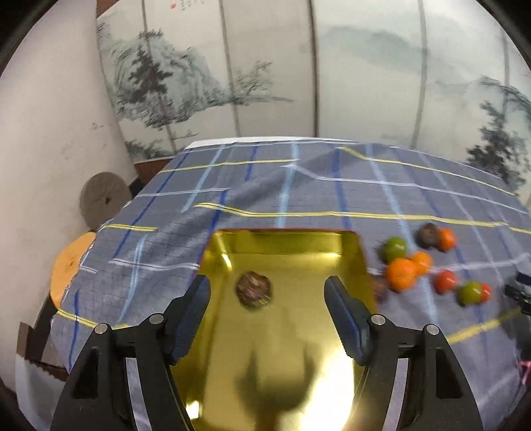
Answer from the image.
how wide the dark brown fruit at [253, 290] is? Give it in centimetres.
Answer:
4.0
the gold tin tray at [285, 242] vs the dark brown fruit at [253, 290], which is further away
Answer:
gold tin tray
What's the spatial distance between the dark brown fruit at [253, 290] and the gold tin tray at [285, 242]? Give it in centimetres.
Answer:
7.2
